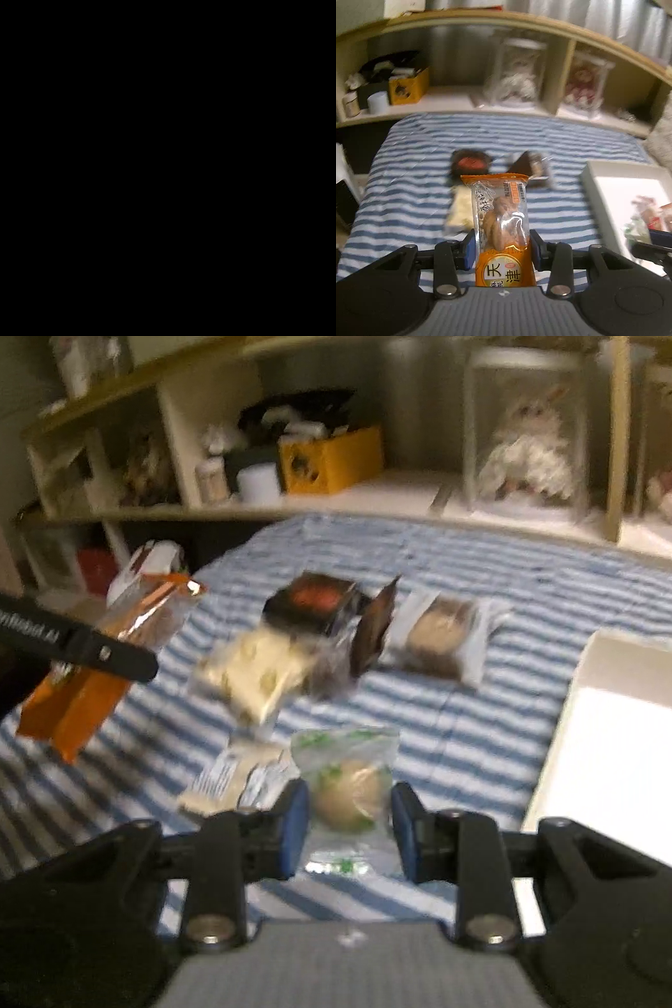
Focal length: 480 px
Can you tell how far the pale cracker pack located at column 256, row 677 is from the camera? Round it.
around 37cm

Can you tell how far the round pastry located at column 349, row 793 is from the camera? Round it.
around 12cm

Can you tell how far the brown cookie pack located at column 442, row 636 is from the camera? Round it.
around 37cm

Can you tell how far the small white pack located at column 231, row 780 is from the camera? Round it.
around 30cm

